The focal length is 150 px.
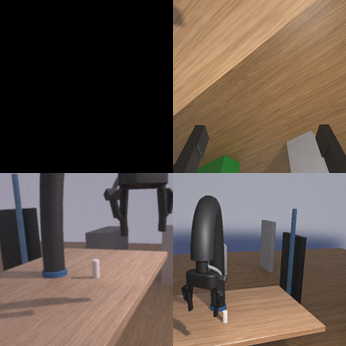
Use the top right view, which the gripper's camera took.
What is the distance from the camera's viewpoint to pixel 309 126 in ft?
4.676

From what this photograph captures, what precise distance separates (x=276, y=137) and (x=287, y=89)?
2.021 ft

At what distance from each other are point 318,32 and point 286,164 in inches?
63.70

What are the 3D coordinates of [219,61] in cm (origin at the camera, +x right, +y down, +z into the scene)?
(-7.3, -4.6, 27.7)

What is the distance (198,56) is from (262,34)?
0.400 feet

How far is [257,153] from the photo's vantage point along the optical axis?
170.4 cm

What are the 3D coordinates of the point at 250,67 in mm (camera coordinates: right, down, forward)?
(-64, -130, 1051)

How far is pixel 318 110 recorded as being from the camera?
4.242 feet

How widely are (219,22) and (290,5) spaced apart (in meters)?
0.113

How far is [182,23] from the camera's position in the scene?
23.8 cm

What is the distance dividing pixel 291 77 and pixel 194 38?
912 millimetres

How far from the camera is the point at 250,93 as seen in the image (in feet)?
3.890

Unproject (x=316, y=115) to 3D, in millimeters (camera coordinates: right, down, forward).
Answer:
(513, 264, 1333)

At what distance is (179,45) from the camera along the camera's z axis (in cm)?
25.9

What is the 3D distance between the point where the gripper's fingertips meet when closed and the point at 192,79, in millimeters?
219

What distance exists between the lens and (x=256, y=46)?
259 mm

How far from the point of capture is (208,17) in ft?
0.762

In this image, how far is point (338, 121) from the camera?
1.377 metres

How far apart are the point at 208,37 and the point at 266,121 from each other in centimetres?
120.9
